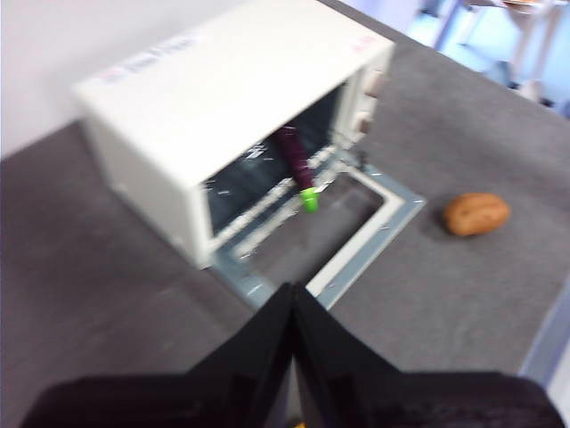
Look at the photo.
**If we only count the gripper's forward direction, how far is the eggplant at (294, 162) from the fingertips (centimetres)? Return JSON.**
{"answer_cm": 42.6}

